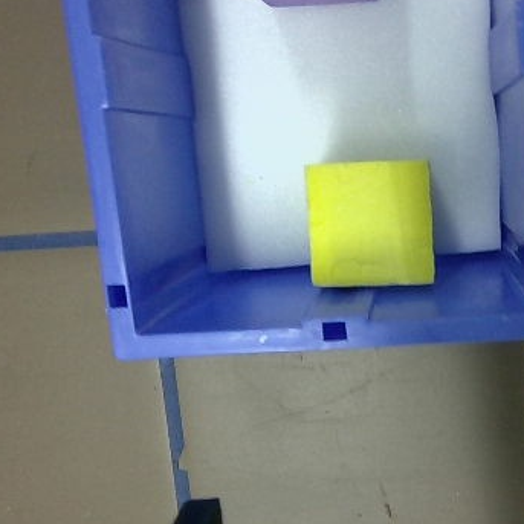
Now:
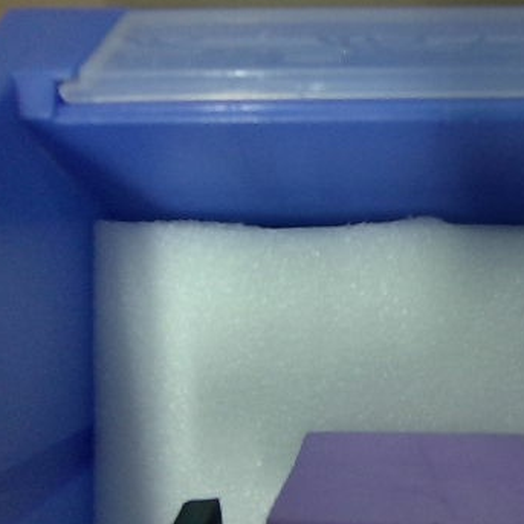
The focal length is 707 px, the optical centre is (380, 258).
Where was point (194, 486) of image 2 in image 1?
[249, 18]
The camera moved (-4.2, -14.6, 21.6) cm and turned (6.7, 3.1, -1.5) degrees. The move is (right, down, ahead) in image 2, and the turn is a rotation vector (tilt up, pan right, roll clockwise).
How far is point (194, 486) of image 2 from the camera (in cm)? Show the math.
Same point in image 1: (249, 18)
Lens distortion: small
With the camera's turn undone = (249, 18) rotated by (-6.7, -3.1, 1.5) degrees = (219, 101)
Disparity in y = 101 − 486 = -385 px
Pixels from centre = 101 − 258 = -157 px
Depth = (focal length × move down − pixels from centre × move ahead) ÷ disparity = (707 × (-14.6) − (-157) × 21.6) ÷ (-385) = (-10322.2 − (-3391.2)) ÷ (-385) = -6931 ÷ (-385) = 18.0 cm
